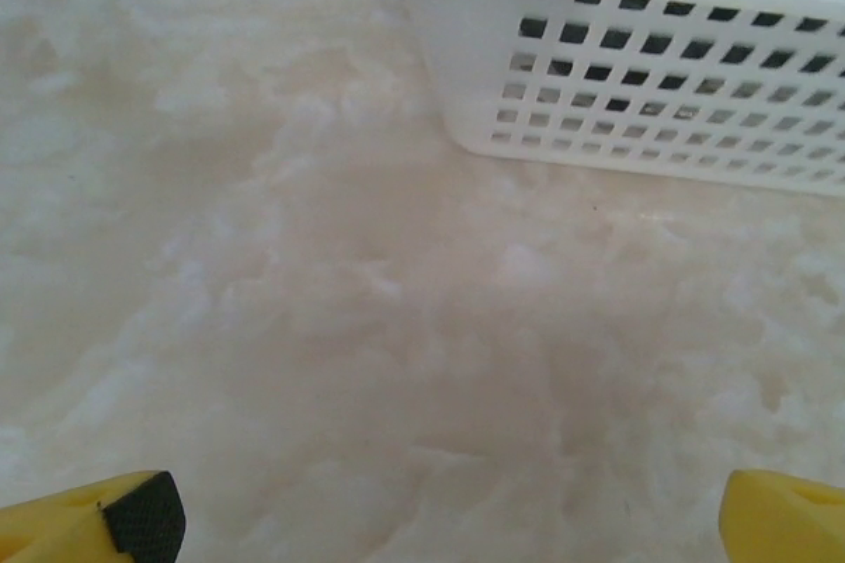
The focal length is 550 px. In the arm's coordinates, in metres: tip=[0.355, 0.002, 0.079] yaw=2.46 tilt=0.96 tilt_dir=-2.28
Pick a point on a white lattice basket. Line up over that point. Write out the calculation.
White lattice basket: at (740, 66)
Spot straight below the gripper: (441, 538)
Gap right in the picture ≈ 0.073 m
Gap up in the picture ≈ 0.102 m
Picture right, in the arm's axes = (cos(yaw), sin(yaw)) = (cos(2.46), sin(2.46)) = (-0.777, 0.630)
Picture up, in the arm's axes = (-sin(yaw), cos(yaw)) = (-0.630, -0.777)
Move = gap right × picture right + gap up × picture up = 0.073 × (-0.777, 0.630) + 0.102 × (-0.630, -0.777) = (-0.121, -0.033) m
Goal = tip + move = (0.355, 0.002) + (-0.121, -0.033) = (0.234, -0.031) m
Length of the move = √((-0.121)² + (-0.033)²) = 0.125 m
Lined up before moving (within 0.02 m)? 0.125 ≥ 0.02, so no
